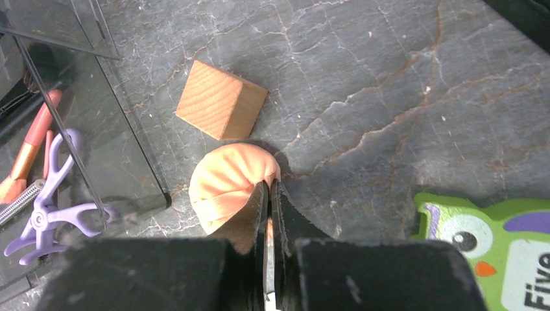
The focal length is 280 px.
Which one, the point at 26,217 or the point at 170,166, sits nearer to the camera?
the point at 170,166

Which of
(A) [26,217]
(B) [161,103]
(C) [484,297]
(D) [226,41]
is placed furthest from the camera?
(A) [26,217]

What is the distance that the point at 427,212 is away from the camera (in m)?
0.112

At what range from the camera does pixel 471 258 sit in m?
0.107

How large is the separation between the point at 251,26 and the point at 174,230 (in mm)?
136

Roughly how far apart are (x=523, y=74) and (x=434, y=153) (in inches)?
1.74

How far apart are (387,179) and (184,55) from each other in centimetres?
13.7

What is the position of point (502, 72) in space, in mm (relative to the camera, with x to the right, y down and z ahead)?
(94, -34, 114)

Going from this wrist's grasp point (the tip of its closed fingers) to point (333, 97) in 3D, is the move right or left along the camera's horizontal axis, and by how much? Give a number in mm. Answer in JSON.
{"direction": "right", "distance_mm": 31}

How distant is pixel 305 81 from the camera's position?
145 mm

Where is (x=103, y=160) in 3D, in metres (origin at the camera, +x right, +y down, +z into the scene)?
(-0.126, 0.003, 0.207)

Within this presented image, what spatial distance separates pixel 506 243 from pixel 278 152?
104mm

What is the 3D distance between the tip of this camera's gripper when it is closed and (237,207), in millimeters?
22

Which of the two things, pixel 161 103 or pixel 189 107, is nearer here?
pixel 189 107

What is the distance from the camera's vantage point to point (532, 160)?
11.2 centimetres

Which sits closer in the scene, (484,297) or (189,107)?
(484,297)

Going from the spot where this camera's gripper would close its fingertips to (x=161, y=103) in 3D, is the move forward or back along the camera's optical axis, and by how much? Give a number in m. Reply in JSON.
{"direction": "forward", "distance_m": 0.033}

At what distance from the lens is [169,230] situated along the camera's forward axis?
0.189m

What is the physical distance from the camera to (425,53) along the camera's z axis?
0.405 ft

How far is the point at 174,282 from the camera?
31 mm

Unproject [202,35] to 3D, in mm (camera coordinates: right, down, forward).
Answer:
(-43, -72, 166)

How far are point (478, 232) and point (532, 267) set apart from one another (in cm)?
2.0

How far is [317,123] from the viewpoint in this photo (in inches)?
5.68

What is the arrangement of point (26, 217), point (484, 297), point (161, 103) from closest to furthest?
point (484, 297), point (161, 103), point (26, 217)

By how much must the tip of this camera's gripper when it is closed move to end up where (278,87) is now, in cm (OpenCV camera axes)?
(0.4, -5.4, 0.1)

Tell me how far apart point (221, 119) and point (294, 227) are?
68 millimetres

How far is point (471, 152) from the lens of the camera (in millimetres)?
120
